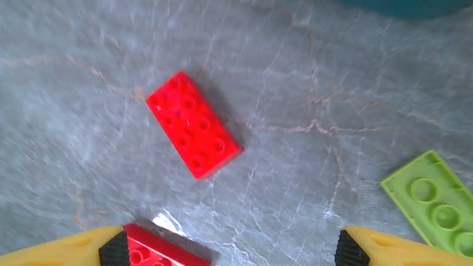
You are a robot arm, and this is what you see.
If the camera panned left, would the small green lego @ (x=445, y=213)'s distance from the centre of the view grow?
[1] no [2] yes
=> 2
In which direction, rightward or leftward from the camera, would a sideways sweep of the small green lego @ (x=445, y=213) bring it into contact with the red studded plastic lego brick @ (x=205, y=144)?
[1] leftward [2] rightward
=> 1
